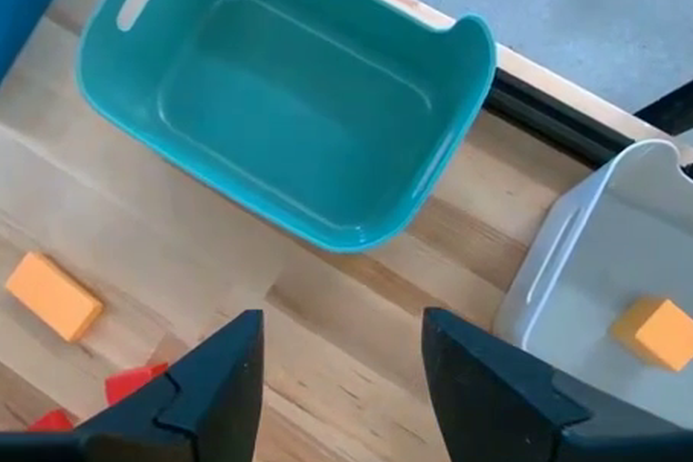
Operator: In the wrist cam, what up/down offset separates the end effector's pointing axis from the teal bin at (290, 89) (cm)?
Robot: Up 3.6 centimeters.
Operator: I want to touch the orange cube at (654, 328). How should I move, in my own frame (cm)?
Robot: Right 19.1 centimeters; down 8.9 centimeters; forward 15.2 centimeters.
Operator: Give me the side offset to the teal bin, measured from the fingertips. In cm, please.
Robot: Left 2.0 centimeters.
